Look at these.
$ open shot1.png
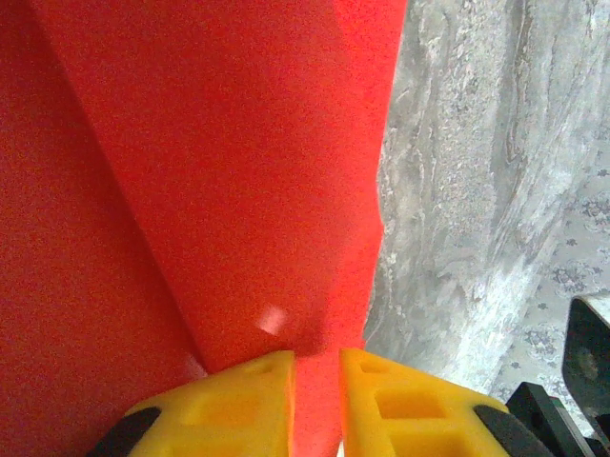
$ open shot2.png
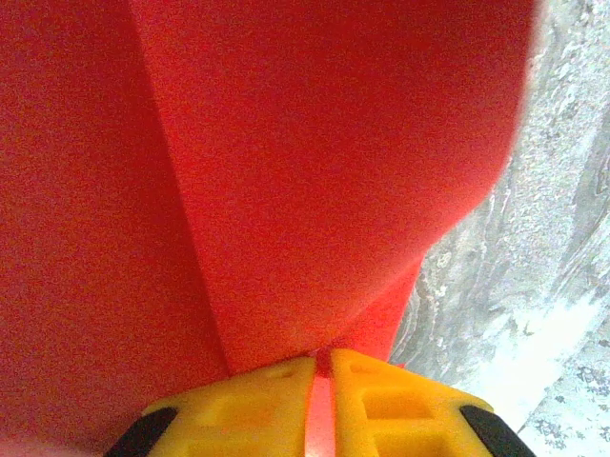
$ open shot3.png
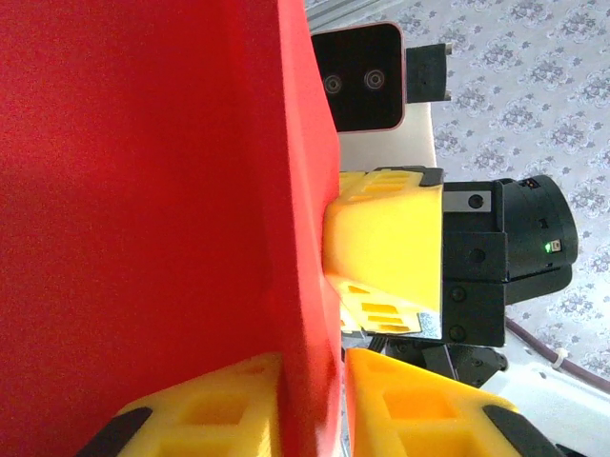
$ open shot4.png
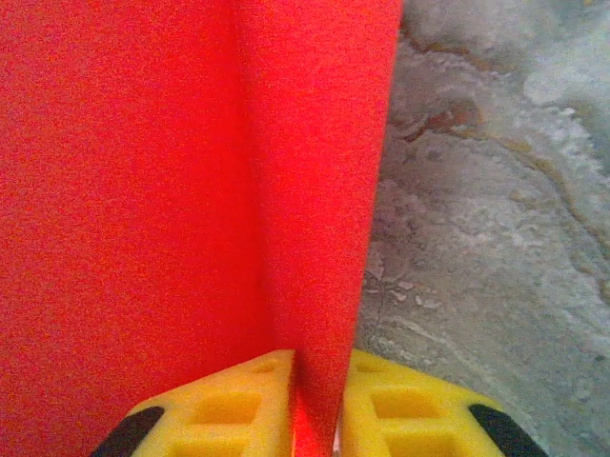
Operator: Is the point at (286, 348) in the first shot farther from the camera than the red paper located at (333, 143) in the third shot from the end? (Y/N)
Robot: Y
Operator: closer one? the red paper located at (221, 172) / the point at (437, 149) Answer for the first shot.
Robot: the red paper located at (221, 172)
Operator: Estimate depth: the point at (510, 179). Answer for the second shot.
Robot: 4.3 inches
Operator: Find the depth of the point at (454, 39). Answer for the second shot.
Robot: 2.5 inches
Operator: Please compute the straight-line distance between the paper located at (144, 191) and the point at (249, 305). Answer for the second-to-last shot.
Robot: 1.1 inches
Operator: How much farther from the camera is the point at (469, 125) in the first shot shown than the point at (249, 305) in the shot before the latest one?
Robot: 2.6 inches
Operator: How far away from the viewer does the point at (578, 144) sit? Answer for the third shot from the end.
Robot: 5.0 inches
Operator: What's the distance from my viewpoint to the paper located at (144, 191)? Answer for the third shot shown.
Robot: 2.7 inches
